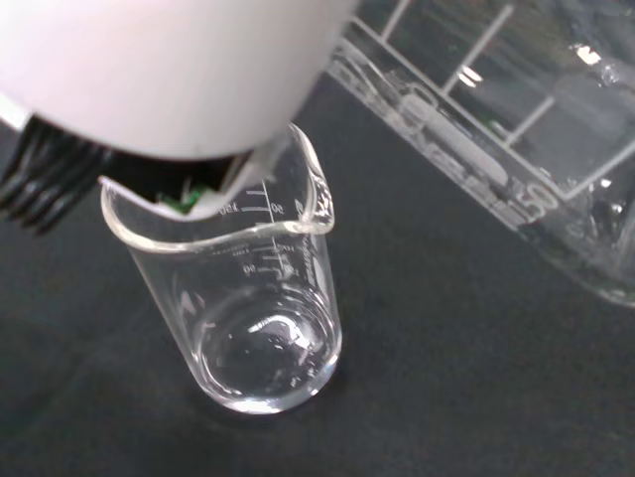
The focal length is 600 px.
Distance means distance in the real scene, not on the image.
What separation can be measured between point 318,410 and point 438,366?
50 millimetres

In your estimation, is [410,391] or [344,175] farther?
[344,175]

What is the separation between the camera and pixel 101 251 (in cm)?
30.7

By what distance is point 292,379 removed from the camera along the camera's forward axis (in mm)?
238

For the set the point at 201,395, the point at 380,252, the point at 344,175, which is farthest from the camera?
the point at 344,175

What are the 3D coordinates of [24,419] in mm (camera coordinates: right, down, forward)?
(-118, 72, 244)

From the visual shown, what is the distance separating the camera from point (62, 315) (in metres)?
0.280

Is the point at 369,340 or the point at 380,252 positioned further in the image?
the point at 380,252

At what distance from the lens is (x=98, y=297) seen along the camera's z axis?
0.285m

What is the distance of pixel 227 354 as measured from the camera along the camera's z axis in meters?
0.251

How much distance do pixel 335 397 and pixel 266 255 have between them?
0.210 feet

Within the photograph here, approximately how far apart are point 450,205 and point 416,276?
50 mm

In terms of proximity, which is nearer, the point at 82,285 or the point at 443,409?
the point at 443,409

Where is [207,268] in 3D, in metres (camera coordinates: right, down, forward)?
(-0.044, 0.012, 0.240)

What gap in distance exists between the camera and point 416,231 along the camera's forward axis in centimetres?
29.2

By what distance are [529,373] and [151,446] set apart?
0.478 feet

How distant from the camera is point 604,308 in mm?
250

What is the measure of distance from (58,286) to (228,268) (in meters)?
0.097

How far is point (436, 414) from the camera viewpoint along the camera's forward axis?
8.87 inches

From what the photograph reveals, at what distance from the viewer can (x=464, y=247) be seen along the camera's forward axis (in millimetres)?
281

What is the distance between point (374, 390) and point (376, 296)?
0.151 ft

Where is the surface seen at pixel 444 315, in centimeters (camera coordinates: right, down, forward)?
(5.2, 3.2, 25.6)

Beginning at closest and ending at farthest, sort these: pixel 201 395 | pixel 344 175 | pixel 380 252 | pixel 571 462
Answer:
pixel 571 462, pixel 201 395, pixel 380 252, pixel 344 175
